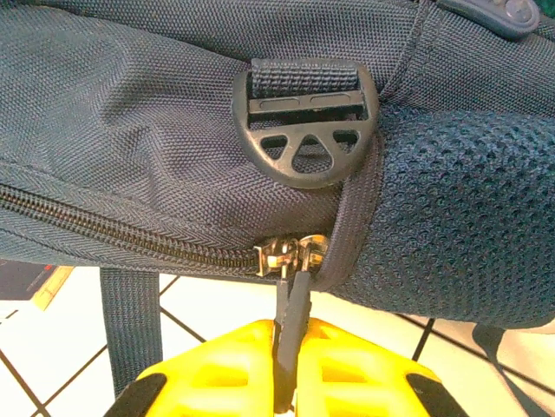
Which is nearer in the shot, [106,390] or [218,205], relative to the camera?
[218,205]

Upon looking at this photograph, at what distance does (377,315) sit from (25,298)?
29.8cm

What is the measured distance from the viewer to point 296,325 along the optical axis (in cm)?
7.6

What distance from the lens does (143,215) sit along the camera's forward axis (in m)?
0.10

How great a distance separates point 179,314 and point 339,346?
0.23 metres

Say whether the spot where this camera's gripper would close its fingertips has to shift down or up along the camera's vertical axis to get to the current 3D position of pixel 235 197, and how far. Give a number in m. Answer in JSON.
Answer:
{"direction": "up", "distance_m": 0.038}

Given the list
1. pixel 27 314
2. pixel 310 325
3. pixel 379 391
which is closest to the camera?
pixel 379 391

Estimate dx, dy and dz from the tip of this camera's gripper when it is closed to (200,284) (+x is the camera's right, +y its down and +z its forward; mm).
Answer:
(-69, 29, 207)

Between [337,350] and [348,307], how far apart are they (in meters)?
0.21

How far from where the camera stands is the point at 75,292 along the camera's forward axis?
1.015ft

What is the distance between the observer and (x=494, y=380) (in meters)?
0.22

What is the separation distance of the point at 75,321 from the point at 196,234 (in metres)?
0.25

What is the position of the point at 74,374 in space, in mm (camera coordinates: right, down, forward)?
(-153, 122, 255)

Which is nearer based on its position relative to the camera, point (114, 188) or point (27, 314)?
point (114, 188)

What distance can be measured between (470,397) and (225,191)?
22.1 centimetres

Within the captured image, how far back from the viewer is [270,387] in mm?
60

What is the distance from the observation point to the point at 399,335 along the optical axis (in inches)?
9.88

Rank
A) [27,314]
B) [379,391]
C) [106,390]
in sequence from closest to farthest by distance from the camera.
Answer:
1. [379,391]
2. [106,390]
3. [27,314]

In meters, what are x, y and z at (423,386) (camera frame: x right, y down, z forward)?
(0.025, 0.030, 0.059)

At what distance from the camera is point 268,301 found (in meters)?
0.28

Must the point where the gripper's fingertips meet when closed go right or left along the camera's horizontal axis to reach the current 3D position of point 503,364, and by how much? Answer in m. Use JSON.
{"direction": "right", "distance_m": 0.150}

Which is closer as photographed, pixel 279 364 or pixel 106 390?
pixel 279 364

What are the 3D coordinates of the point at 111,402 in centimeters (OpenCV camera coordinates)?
(-11.6, 13.3, 23.7)

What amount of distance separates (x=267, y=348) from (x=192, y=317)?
222 millimetres

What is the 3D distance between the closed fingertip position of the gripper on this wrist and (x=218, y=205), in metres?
0.04

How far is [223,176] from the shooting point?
0.10 m

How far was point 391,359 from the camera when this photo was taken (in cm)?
6.8
